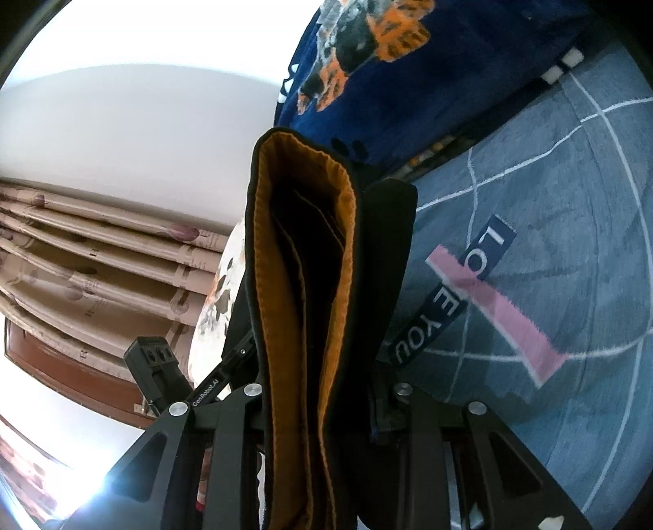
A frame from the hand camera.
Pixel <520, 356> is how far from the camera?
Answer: around 9.9 cm
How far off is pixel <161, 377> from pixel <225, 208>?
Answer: around 73.3 cm
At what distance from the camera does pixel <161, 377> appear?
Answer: around 20.5 cm
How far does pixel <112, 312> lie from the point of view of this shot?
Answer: around 78.4 cm
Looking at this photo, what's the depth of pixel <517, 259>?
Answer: around 11.3 cm
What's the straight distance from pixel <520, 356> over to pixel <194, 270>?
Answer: around 100.9 cm
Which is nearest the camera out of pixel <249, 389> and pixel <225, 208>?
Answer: pixel <249, 389>
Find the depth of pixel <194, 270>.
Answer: around 89.2 cm
